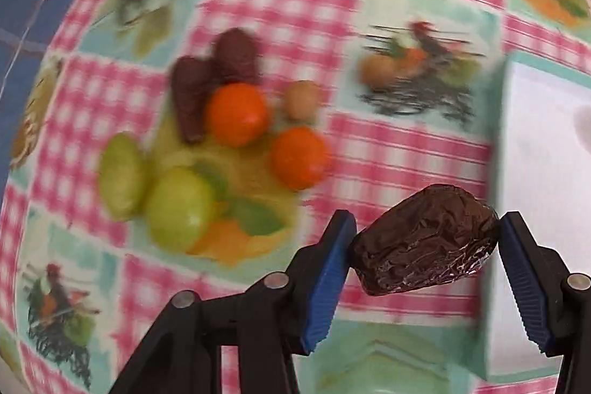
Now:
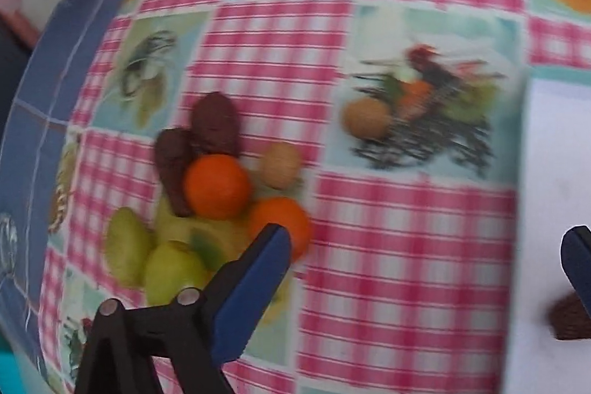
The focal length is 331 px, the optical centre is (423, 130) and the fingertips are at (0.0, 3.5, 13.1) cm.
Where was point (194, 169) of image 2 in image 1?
[220, 94]
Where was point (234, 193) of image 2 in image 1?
[256, 121]
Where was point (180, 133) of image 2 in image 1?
[203, 60]
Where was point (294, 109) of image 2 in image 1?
[309, 56]
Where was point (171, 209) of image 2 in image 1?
[179, 136]
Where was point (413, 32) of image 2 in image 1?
[414, 9]
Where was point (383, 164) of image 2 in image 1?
[386, 111]
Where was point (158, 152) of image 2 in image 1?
[174, 78]
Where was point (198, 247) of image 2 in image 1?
[206, 176]
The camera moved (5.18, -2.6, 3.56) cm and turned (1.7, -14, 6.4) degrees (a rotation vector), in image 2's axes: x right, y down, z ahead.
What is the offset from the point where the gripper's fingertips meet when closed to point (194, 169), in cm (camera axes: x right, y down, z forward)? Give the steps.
In image 1: (220, 94)
Lens distortion: too large to triangulate
Depth by eye ≈ 14.8 cm
Right of the camera ≈ -12.5 cm
Down from the camera ≈ 2.1 cm
Offset = (right, down, depth) - fingertips = (-12.5, 2.1, 14.8) - (0.0, 3.5, 13.1) = (-12.5, -1.4, 1.7) cm
Would closing now pinch that exact spot? no
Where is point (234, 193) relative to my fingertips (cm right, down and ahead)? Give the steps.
In image 1: (256, 121)
Lens distortion: too large to triangulate
Depth by eye ≈ 15.3 cm
Right of the camera ≈ -10.1 cm
Down from the camera ≈ 3.4 cm
Offset = (right, down, depth) - fingertips = (-10.1, 3.4, 15.3) - (0.0, 3.5, 13.1) = (-10.1, -0.1, 2.2) cm
Would closing now pinch that exact spot? no
